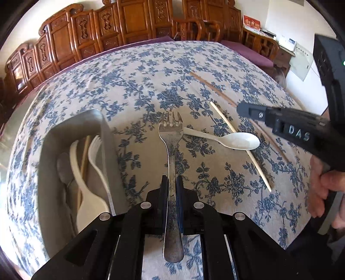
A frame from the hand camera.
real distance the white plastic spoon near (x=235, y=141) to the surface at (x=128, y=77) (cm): 29.8
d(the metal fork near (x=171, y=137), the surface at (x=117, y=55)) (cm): 51.7
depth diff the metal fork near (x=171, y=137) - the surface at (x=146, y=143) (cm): -5.1
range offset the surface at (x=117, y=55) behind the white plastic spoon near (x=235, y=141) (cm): 23.1
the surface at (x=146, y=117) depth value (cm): 22.7
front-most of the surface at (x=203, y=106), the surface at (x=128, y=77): surface at (x=203, y=106)
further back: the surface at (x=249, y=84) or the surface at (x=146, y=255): surface at (x=249, y=84)
